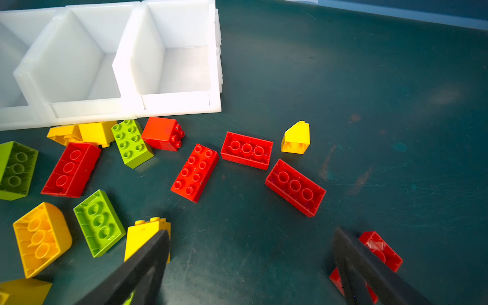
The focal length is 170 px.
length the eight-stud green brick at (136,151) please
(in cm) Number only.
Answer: 6.7
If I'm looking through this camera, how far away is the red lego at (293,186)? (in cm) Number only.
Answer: 20.9
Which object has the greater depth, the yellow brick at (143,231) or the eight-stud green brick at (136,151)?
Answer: eight-stud green brick
